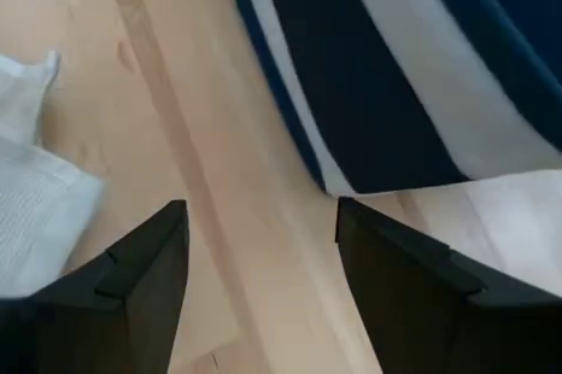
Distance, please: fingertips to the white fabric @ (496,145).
Around 0.067 m, I'd say.

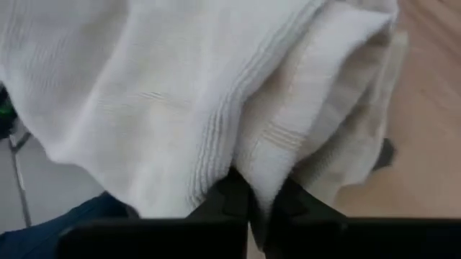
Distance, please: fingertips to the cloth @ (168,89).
Around 0.056 m, I'd say.

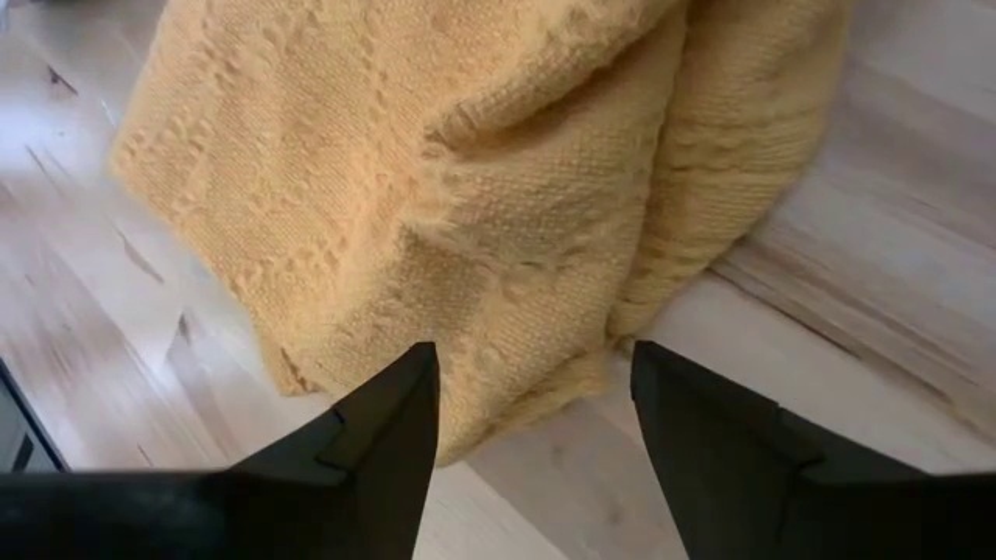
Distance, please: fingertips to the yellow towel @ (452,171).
Around 0.050 m, I'd say.

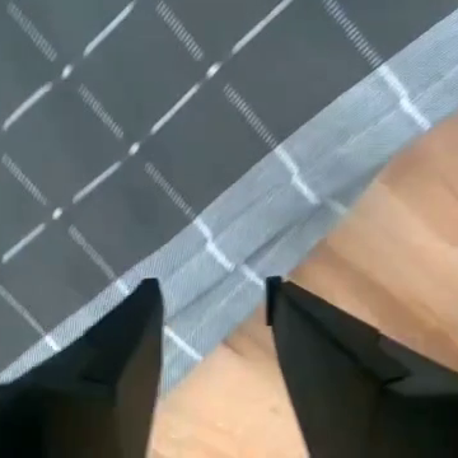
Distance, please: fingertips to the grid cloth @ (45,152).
Around 0.076 m, I'd say.

